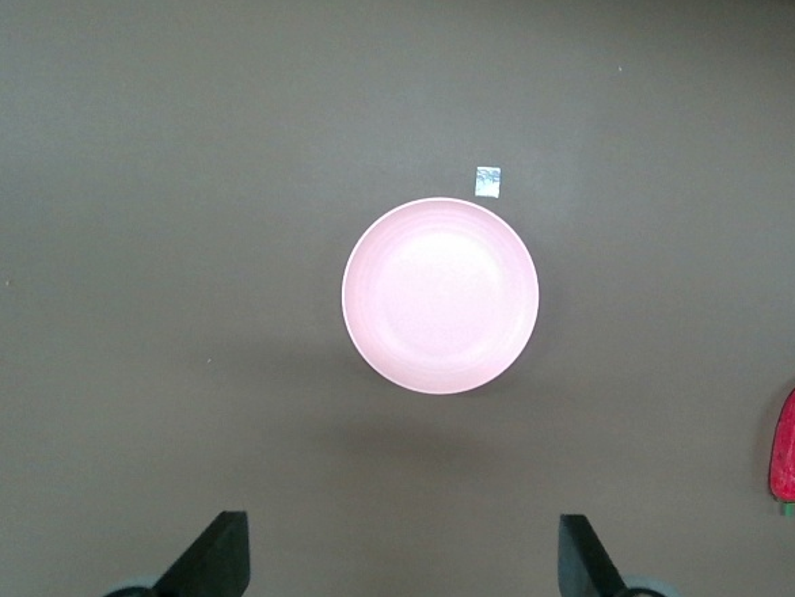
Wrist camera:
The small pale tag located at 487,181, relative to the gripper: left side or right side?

From what I can see, right.

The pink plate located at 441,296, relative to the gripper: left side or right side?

From what I can see, right.

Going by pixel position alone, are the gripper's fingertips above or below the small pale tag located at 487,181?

In the frame, the gripper's fingertips are below the small pale tag located at 487,181.

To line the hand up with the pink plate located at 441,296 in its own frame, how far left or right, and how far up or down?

It's 1.3cm right and 5.9cm up in the gripper's frame.

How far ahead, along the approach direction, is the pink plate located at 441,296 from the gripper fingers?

Approx. 39.0cm.

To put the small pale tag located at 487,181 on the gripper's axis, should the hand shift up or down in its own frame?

Shift up.

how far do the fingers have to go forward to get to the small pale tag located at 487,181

Approximately 39.1cm.

